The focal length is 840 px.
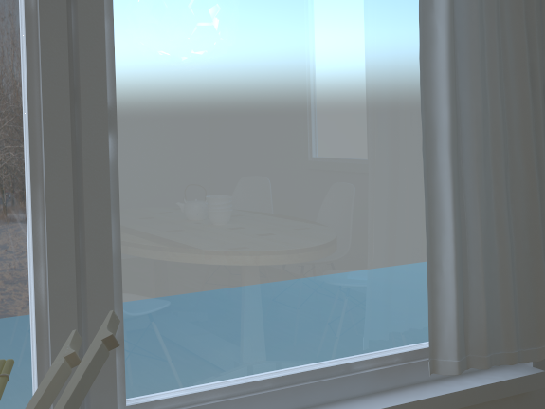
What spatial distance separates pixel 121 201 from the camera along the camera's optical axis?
79.2 inches

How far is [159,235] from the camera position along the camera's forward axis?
2068 millimetres

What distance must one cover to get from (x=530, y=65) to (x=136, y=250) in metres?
1.23

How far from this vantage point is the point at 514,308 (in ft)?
7.77

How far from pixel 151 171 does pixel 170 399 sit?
1.84ft

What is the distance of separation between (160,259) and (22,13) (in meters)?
0.67

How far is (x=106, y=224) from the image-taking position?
196 centimetres

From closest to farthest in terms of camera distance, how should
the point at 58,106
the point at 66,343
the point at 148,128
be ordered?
1. the point at 66,343
2. the point at 58,106
3. the point at 148,128

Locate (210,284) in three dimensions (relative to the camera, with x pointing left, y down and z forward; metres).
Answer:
(0.16, 0.20, 2.15)

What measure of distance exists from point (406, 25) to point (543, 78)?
16.8 inches

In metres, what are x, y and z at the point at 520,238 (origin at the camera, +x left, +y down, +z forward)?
(-0.69, 0.09, 2.39)

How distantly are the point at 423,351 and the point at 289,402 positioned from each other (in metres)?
0.47

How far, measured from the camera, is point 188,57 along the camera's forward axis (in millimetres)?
2066

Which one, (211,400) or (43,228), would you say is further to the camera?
(211,400)

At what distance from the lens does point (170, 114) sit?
2.06m

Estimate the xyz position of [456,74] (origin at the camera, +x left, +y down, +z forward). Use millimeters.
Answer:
(-512, -362, 2333)

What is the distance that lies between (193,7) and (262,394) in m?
1.00

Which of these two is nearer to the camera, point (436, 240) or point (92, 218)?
point (92, 218)

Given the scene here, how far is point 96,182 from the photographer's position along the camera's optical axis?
1.94 meters

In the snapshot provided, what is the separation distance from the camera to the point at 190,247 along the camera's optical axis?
2110 mm

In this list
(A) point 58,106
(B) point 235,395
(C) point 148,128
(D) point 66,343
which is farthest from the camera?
(B) point 235,395

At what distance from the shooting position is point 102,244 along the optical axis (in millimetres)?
1962
